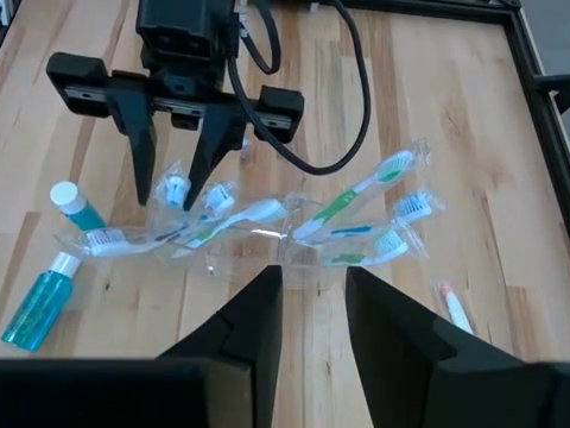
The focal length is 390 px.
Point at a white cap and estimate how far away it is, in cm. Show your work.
Position in the image: (68, 200)
Edges: (55, 184), (80, 209)
Apparent span = √((80 − 55)² + (209 − 184)²) = 35 px
Actual span ≈ 2.9 cm
Depth = focal length × actual span / apparent span = 390 × 2.9 / 35 = 32.3 cm
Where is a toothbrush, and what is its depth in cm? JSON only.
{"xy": [392, 168], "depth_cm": 26.5}
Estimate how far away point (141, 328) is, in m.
0.368
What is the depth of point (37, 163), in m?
0.427
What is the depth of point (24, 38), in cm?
49.8
